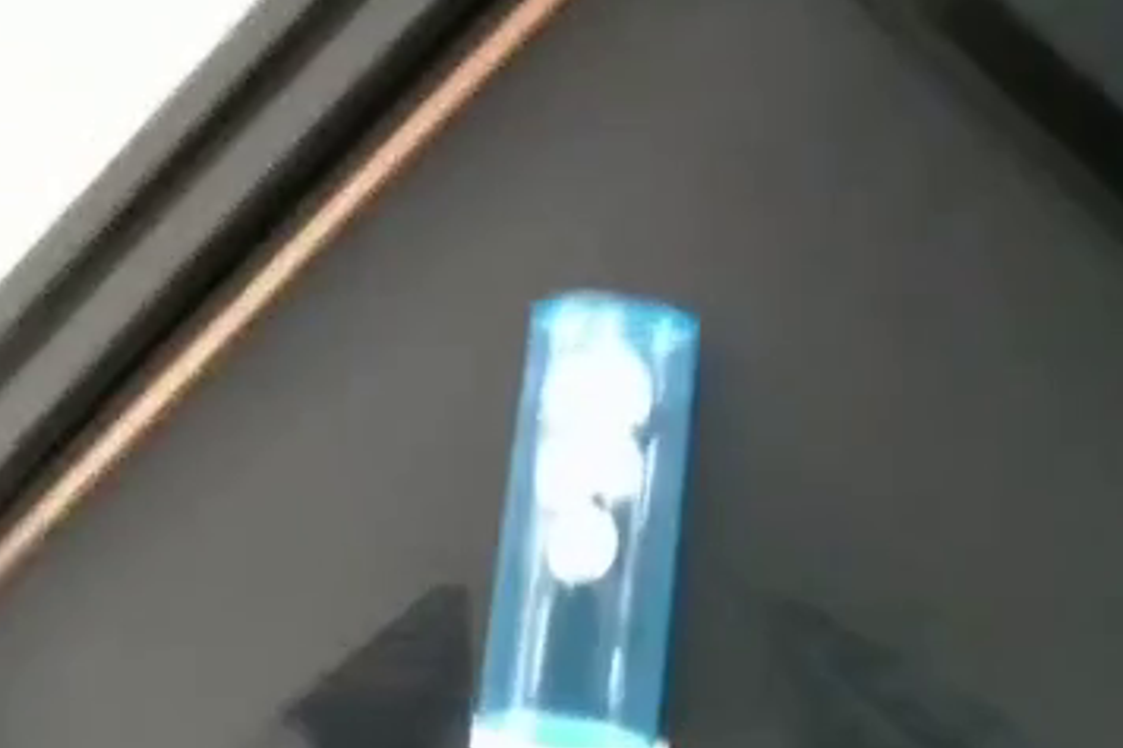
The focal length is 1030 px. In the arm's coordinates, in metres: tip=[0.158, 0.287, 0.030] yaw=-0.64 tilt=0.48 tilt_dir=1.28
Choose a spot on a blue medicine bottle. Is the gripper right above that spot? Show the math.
Blue medicine bottle: pixel (585, 560)
Where the gripper would land: (613, 635)
Offset right in the image ≈ -0.004 m
Offset up in the image ≈ 0.010 m
Image right, in the arm's axes = (cos(yaw), sin(yaw)) = (cos(-0.64), sin(-0.64)) = (0.802, -0.597)
Image up, in the arm's axes = (-sin(yaw), cos(yaw)) = (0.597, 0.802)
Move = offset right × image right + offset up × image up = -0.004 × (0.802, -0.597) + 0.010 × (0.597, 0.802) = (0.003, 0.010) m
Goal = tip + move = (0.158, 0.287) + (0.003, 0.010) = (0.161, 0.297) m
Length of the move = √(0.003² + 0.010²) = 0.010 m
Lined up (within 0.02 m)? 0.010 < 0.02, so yes
